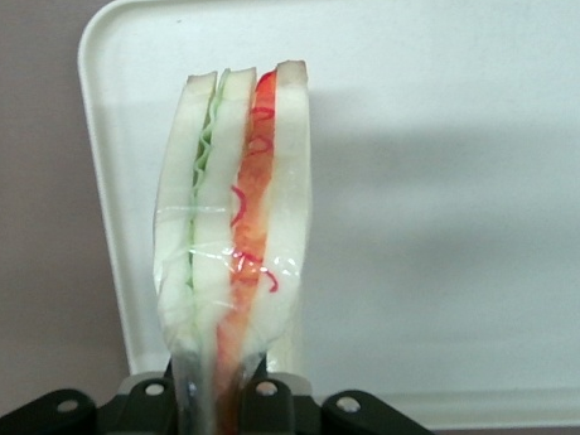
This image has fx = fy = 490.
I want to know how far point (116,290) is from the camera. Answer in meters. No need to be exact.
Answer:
0.29m
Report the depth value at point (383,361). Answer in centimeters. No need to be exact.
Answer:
31cm
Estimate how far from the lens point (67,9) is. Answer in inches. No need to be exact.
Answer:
10in
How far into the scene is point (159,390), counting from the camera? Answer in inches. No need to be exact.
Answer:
5in
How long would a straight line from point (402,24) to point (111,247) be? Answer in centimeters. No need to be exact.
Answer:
20cm
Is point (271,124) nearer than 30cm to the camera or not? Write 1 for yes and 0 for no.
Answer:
1
